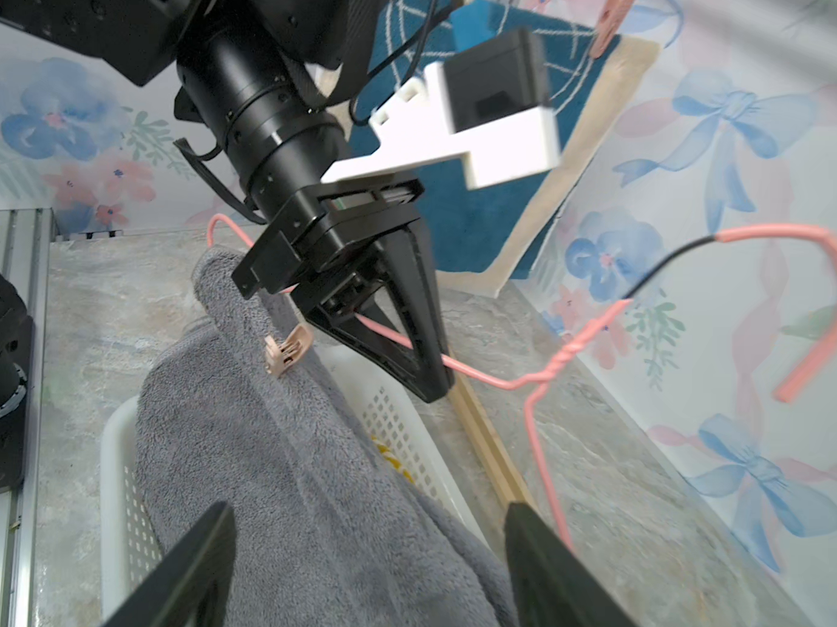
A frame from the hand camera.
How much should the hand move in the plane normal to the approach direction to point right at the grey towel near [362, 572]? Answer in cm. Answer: 1 left / 18 down
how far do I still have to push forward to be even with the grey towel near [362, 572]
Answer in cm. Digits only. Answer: 10
